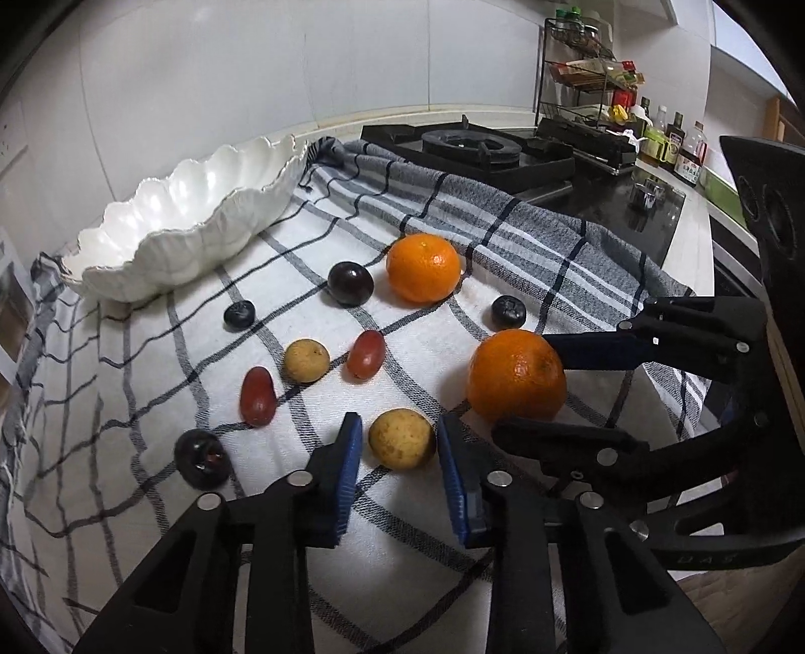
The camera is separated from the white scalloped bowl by 15.0 centimeters.
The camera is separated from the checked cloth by 16.9 centimeters.
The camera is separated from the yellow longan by 11.3 centimeters.
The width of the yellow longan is 2.6 centimeters.
